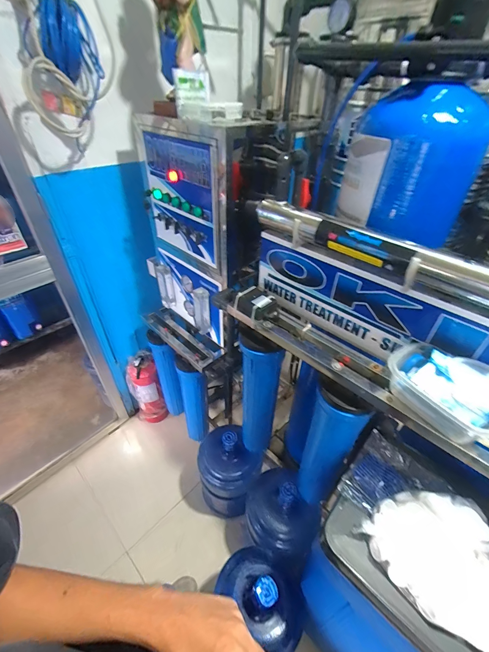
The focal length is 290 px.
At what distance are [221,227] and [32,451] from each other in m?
1.426

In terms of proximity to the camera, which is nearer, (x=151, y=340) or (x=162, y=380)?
(x=151, y=340)

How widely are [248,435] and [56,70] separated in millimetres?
1103

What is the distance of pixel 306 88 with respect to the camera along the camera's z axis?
1024mm

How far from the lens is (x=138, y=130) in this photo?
0.823 m

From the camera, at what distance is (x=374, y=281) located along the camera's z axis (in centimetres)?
54.9

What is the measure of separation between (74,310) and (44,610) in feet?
3.374

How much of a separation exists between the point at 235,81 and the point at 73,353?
1790 millimetres

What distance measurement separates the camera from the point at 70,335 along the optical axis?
194.2 centimetres

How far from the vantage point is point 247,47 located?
1.073 meters

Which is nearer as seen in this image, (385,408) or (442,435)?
(442,435)

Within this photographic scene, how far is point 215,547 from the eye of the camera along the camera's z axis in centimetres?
111.9

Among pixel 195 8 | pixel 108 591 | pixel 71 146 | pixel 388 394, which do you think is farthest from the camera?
pixel 71 146

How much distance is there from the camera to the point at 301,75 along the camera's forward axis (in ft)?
3.163

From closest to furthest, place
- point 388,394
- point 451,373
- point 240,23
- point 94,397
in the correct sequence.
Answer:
1. point 451,373
2. point 388,394
3. point 240,23
4. point 94,397

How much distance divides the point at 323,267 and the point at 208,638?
23.30 inches

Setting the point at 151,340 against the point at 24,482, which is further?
the point at 24,482

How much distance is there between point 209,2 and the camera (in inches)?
35.55

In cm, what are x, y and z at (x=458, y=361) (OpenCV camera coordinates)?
(35.6, 6.0, 48.6)

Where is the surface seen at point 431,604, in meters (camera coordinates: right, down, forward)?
(0.308, 0.458, 0.479)

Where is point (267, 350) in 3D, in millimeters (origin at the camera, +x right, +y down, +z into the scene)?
(55, 58, 704)

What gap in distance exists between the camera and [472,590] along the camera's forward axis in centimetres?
47.7

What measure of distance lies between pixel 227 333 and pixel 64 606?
77.7cm
